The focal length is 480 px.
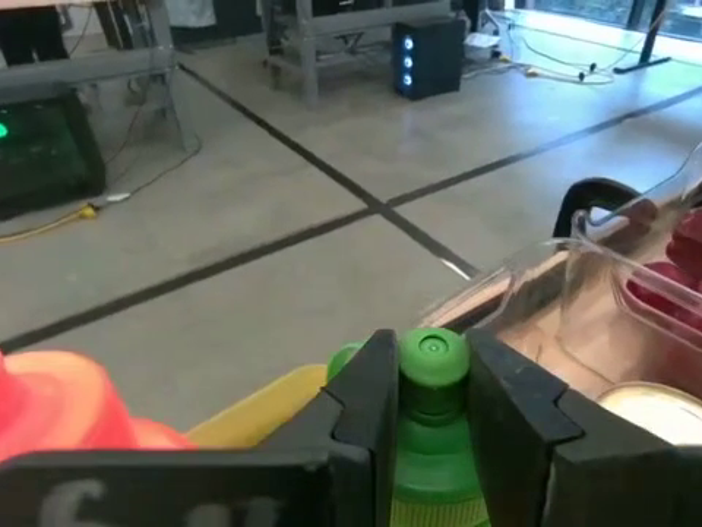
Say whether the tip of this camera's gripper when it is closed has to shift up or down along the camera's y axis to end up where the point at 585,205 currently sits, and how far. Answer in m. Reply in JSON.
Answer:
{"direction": "up", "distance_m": 0.081}

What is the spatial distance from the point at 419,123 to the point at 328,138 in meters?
0.596

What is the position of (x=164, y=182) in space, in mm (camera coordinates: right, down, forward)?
(-950, -416, 2510)

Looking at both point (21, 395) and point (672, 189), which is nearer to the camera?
point (21, 395)

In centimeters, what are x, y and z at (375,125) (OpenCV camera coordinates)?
(16.0, -88.3, 303.0)

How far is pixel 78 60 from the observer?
2.346 m

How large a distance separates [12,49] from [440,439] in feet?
10.534

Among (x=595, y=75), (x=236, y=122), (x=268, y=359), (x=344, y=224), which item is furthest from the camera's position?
(x=595, y=75)

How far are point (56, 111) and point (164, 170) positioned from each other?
1.773 feet

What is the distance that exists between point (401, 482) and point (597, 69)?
445.6cm

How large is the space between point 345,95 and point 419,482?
3641 mm

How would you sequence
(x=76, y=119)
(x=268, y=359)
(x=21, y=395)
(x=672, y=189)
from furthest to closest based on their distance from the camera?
(x=76, y=119) > (x=268, y=359) > (x=672, y=189) > (x=21, y=395)

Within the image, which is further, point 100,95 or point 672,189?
point 100,95

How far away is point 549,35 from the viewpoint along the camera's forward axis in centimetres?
455.5

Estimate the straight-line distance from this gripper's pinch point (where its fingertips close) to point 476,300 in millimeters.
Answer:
159

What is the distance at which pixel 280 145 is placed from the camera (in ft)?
9.294

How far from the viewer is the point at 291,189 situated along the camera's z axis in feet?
7.842

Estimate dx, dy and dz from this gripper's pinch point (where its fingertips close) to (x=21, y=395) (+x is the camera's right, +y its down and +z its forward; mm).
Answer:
(-92, 9, 2)

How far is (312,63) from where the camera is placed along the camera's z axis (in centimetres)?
314.2

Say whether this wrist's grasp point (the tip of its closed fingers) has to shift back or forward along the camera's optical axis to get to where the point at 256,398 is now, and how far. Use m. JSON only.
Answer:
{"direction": "forward", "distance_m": 0.140}

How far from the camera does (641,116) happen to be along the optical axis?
295.1cm

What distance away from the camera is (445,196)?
2251 mm

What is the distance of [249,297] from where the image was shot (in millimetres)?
1749

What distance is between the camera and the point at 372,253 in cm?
192.1

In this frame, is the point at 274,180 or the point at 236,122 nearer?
the point at 274,180

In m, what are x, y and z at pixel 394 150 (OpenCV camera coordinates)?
(0.252, -0.649, 2.709)

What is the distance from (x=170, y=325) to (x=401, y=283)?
0.821m
